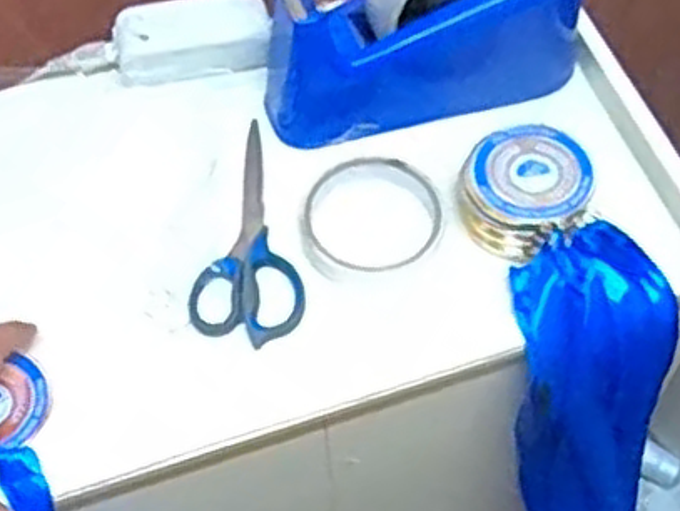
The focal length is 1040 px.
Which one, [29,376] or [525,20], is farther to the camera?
[525,20]

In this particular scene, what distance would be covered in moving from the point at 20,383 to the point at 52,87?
22.0 centimetres

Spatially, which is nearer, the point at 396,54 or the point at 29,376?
the point at 29,376

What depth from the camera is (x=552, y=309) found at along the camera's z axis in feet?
1.998

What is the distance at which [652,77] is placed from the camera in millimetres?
1253

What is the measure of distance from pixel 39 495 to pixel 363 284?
0.221m

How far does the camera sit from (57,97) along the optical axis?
0.710 metres

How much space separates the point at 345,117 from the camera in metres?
0.686

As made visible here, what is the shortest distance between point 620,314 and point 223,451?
249 mm

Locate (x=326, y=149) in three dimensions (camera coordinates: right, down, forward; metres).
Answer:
(-0.009, -0.070, 0.690)

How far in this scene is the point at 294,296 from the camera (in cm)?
62.6

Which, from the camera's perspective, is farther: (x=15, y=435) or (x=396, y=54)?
(x=396, y=54)

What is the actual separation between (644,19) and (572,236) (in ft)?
2.067

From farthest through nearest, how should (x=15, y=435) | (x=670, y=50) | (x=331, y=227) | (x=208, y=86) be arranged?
1. (x=670, y=50)
2. (x=208, y=86)
3. (x=331, y=227)
4. (x=15, y=435)

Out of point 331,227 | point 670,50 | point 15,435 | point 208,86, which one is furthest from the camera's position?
point 670,50

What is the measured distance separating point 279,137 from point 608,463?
1.023 feet

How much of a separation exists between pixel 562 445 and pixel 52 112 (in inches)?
15.98

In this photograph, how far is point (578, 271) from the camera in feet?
1.974

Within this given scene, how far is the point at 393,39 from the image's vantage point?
2.148 feet

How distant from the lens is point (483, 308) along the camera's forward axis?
621mm

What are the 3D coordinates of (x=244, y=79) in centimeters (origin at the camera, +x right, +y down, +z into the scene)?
(-6.5, -12.0, 71.3)

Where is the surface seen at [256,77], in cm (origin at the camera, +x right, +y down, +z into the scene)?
(-5.7, -12.1, 71.5)

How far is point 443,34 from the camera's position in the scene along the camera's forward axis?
2.175 feet
